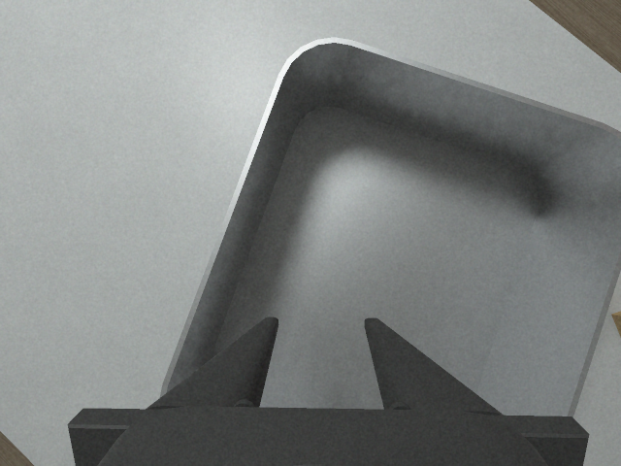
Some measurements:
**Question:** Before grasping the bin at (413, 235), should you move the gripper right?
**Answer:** yes

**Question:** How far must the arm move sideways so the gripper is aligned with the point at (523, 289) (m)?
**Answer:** 0.149 meters to the right

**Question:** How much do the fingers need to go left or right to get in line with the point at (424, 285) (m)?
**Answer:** 0.081 meters to the right

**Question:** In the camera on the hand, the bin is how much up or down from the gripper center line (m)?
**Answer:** 0.013 meters up

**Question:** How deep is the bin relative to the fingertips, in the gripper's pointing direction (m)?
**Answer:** around 0.122 meters

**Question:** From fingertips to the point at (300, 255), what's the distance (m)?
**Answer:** around 0.119 meters

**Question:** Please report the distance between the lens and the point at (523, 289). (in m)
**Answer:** around 0.237 meters

